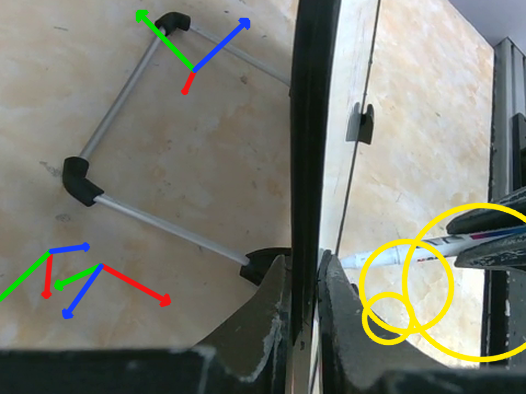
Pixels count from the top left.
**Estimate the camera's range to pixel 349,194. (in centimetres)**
34.9 cm from the camera.

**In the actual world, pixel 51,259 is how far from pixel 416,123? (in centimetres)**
approx 35.4 cm

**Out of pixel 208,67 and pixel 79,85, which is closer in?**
It's pixel 79,85.

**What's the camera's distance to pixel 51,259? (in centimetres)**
It's about 21.7 cm away.

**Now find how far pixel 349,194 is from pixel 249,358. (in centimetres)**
roughly 28.2 cm

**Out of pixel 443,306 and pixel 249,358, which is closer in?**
That's pixel 249,358.

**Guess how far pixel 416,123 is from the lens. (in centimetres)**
Looks like 45.4 cm.

